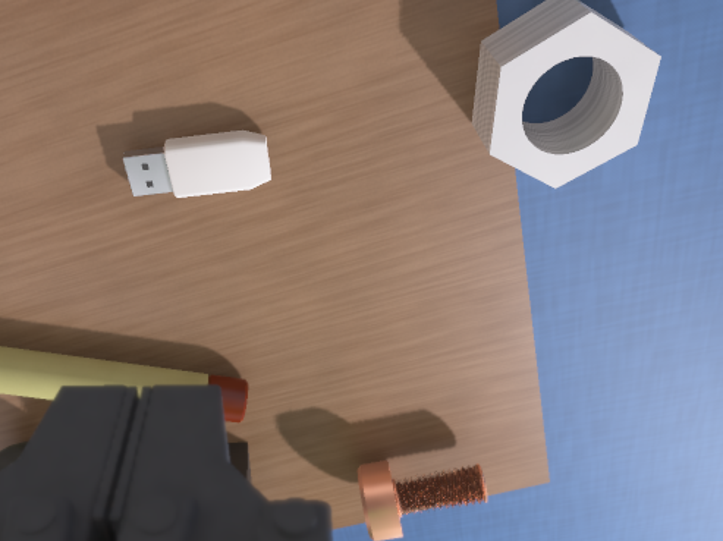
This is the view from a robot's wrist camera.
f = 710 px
[INFO] distance from fingertips to the marker at (12, 368): 149 mm
[INFO] the plug at (200, 164) ahead of fingertips along the gripper's pointing direction: 112 mm
[INFO] measured fingertip distance to the bolt at (409, 496): 190 mm
[INFO] L/R offset from the gripper to the spot at pixel (71, 43): Left 38 mm
[INFO] jaw tip to the nut at (596, 113) distance: 151 mm
[INFO] jaw tips to the spot at pixel (393, 491) forward along the gripper's pointing direction: 97 mm
[INFO] the spot at pixel (393, 491) left-right relation to gripper: Right
[INFO] the spot at pixel (71, 43) approach depth from fingertips: 118 mm
